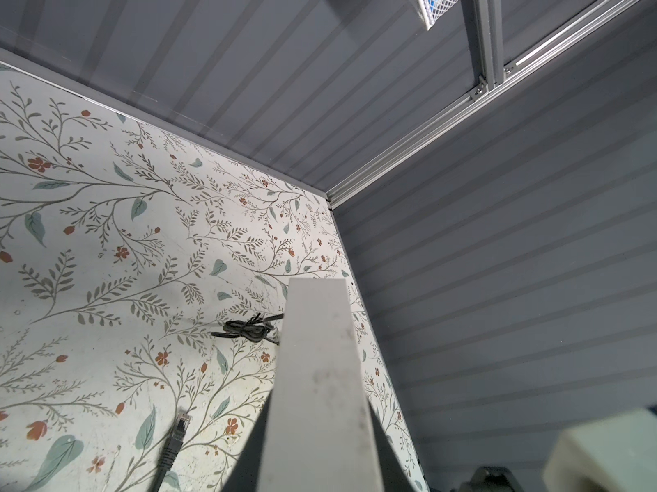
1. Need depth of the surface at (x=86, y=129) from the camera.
12 inches
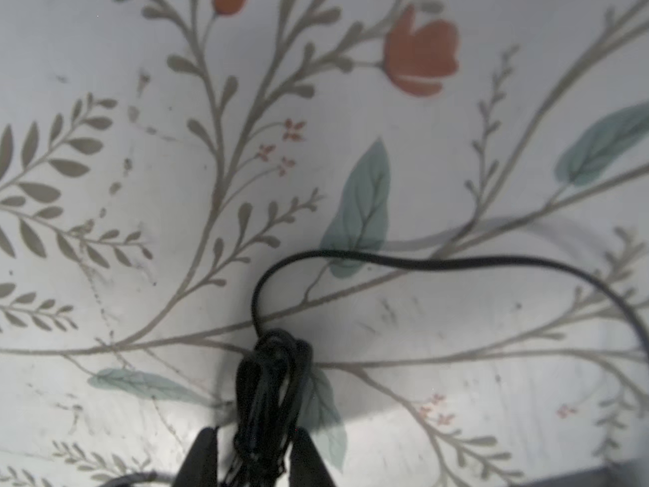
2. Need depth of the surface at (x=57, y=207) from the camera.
3 inches
